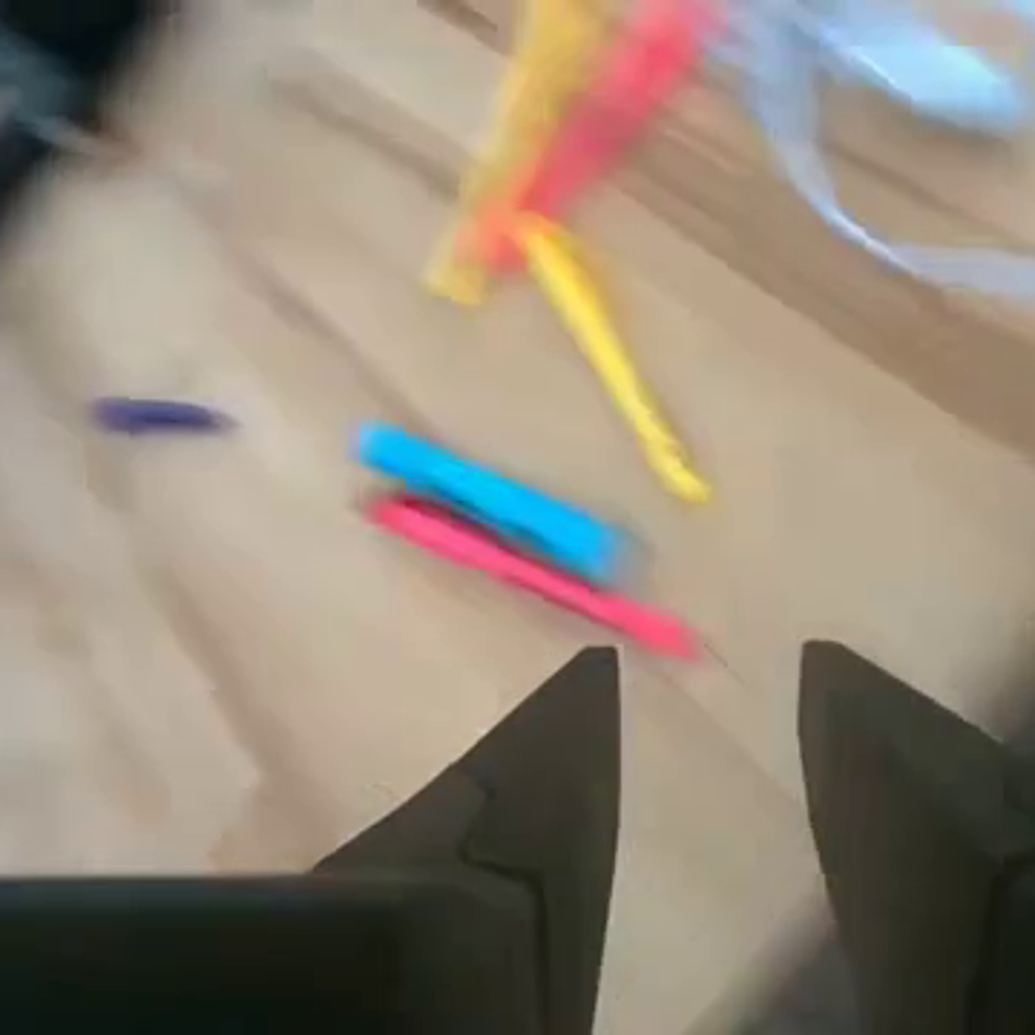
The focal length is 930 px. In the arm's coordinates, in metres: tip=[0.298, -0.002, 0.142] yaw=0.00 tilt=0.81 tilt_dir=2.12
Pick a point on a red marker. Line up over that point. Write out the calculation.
Red marker: at (401, 516)
Spot straight below the gripper: (960, 758)
Gap right in the image ≈ -0.182 m
Gap up in the image ≈ 0.089 m
Image right, in the arm's axes = (cos(yaw), sin(yaw)) = (cos(0.00), sin(0.00)) = (1.000, 0.000)
Image up, in the arm's axes = (-sin(yaw), cos(yaw)) = (0.000, 1.000)
Move = gap right * image right + gap up * image up = -0.182 * (1.000, 0.000) + 0.089 * (0.000, 1.000) = (-0.182, 0.089) m
New position = tip + move = (0.298, -0.002) + (-0.182, 0.089) = (0.116, 0.087) m
Distance to move = sqrt((-0.182)^2 + 0.089^2) = 0.203 m
Lined up already (within 0.02 m)? 0.203 >= 0.02, so no
